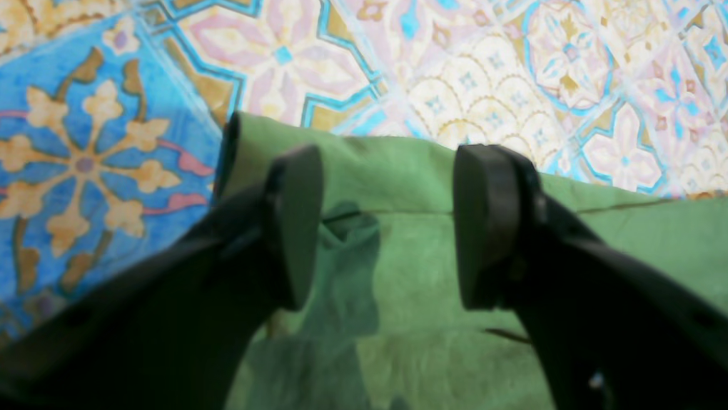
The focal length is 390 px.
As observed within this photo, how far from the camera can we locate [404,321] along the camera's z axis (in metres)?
0.170

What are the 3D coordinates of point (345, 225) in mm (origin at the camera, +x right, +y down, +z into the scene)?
(-8, 9, 168)

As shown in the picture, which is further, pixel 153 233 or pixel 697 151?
pixel 697 151

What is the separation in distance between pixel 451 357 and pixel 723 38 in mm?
411

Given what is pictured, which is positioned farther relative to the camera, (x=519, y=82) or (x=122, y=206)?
(x=519, y=82)

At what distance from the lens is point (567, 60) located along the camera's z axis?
9.94 inches

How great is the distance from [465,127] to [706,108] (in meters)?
0.262

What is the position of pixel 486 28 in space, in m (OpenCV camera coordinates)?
(0.076, -0.109, 0.230)

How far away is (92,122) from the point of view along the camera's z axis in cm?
15.8

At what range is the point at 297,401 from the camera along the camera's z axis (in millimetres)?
160

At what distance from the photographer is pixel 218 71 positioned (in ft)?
0.573

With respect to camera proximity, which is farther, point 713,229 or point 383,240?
point 713,229

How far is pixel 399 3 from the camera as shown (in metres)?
0.210

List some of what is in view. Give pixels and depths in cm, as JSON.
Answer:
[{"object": "table", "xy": [436, 40], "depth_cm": 21.6}]

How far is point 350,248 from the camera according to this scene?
0.167m

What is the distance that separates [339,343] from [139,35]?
0.150m

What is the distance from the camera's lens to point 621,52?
275 mm
